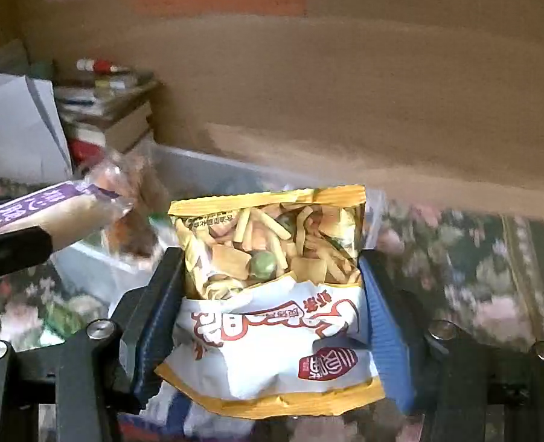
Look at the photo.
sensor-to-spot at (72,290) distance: 310 mm
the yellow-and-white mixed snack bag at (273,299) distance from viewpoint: 102 mm
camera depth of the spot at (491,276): 314 mm
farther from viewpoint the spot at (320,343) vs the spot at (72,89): the spot at (72,89)
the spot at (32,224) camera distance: 152 mm
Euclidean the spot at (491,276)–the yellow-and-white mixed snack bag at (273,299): 301 mm
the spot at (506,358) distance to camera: 70 mm
